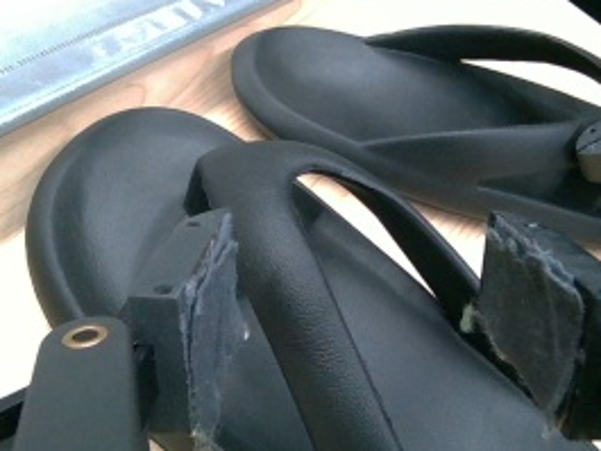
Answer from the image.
How far is it from point (96, 379) over to point (128, 332)? (in centimeters)
Answer:
1.0 cm
How far is it from point (184, 411) over to point (400, 406)?
1: 11.7 cm
2: 18.8 cm
3: 7.3 cm
4: 30.1 cm
Answer:
1
How far is it from point (441, 252) over to point (506, 375)?
1: 3.4 cm
2: 1.9 cm
3: 10.9 cm
4: 6.1 cm
Answer:
4
Can you tell if point (441, 252) is closer to the camera than point (128, 332)?
1: Yes
2: No
Answer:
2
Now determine: point (184, 411) or point (391, 327), which is farther from the camera?
1: point (391, 327)
2: point (184, 411)
Answer:
1
Depth reading at point (96, 379)?
1: 2.1 cm
2: 3.6 cm
3: 10.9 cm
4: 6.3 cm
Answer:
4
What distance is point (506, 375) from the camera at?
1: 4.0 cm
2: 8.8 cm
3: 42.4 cm
4: 19.3 cm
Answer:
4
